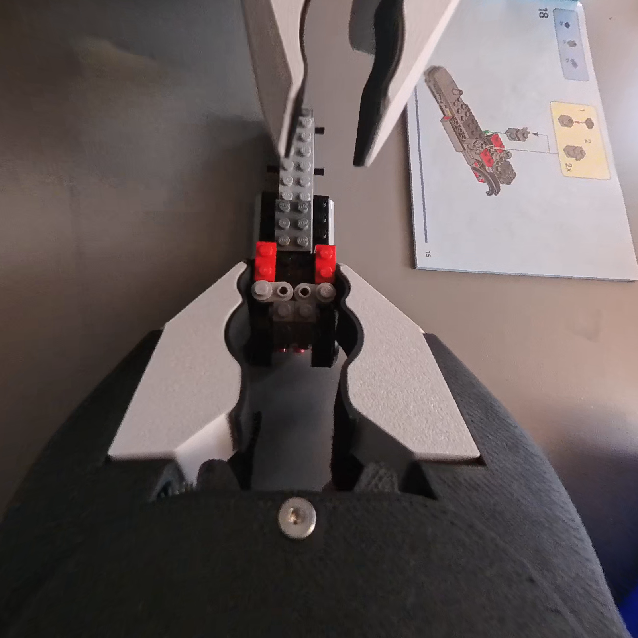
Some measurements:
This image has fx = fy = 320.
How far into the scene is the surface at 631,304, counting from the camera in m? Depth: 0.184 m.
How far is the surface at 10,159 located from the model seen at 298,221 in m? ~0.145 m
What's the range from the camera to the model seen at 298,221 in m? Roughly 0.136 m from the viewpoint.
